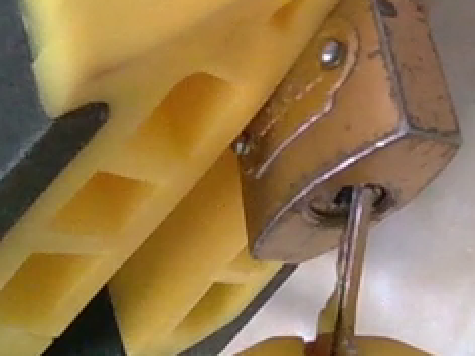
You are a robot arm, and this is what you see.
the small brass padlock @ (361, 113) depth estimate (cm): 8.2
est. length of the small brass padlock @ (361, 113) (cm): 3.2
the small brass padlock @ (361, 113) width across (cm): 1.9
